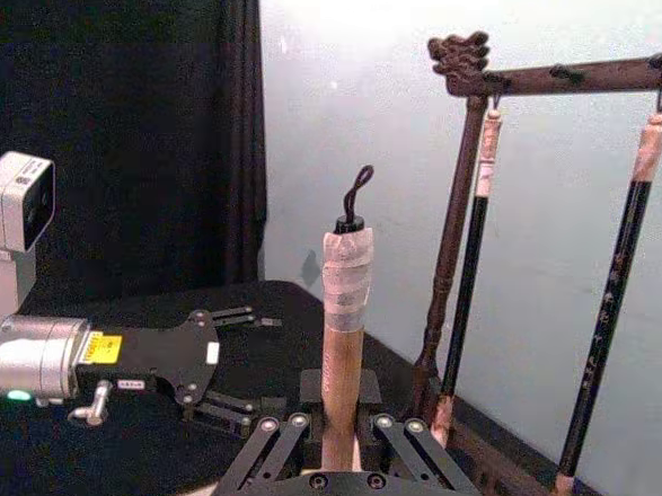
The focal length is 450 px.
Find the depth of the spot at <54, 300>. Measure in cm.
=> 82.7
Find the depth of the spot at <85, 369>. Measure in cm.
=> 30.0
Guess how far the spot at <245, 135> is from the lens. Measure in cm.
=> 90.2
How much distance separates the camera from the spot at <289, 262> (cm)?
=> 89.0
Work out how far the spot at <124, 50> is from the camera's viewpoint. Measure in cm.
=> 79.4
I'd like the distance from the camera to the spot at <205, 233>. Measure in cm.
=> 94.9
